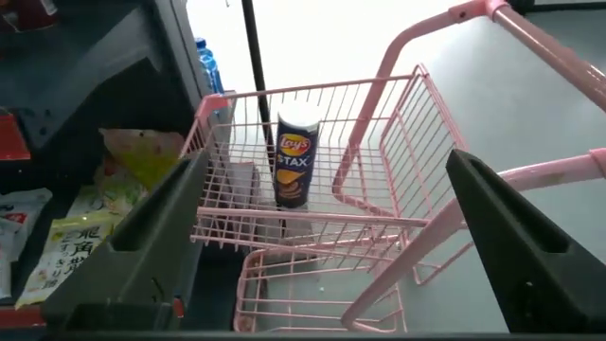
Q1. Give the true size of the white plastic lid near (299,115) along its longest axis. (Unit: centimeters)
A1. 6.5

